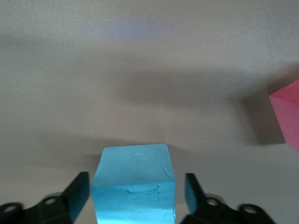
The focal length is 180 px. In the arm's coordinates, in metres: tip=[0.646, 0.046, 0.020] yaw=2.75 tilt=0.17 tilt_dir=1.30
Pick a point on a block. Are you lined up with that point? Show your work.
Block: at (134, 184)
Where the gripper would land: (138, 178)
Gap right in the picture ≈ -0.001 m
Gap up in the picture ≈ 0.018 m, ignoring height (the point only appears below the landing spot because of the viewpoint)
Picture right, in the arm's axes = (cos(yaw), sin(yaw)) = (cos(2.75), sin(2.75)) = (-0.924, 0.382)
Picture up, in the arm's axes = (-sin(yaw), cos(yaw)) = (-0.382, -0.924)
Move = gap right × picture right + gap up × picture up = -0.001 × (-0.924, 0.382) + 0.018 × (-0.382, -0.924) = (-0.006, -0.017) m
Goal = tip + move = (0.646, 0.046) + (-0.006, -0.017) = (0.640, 0.029) m
Length of the move = √((-0.006)² + (-0.017)²) = 0.018 m
Lined up (within 0.02 m)? 0.018 < 0.02, so yes
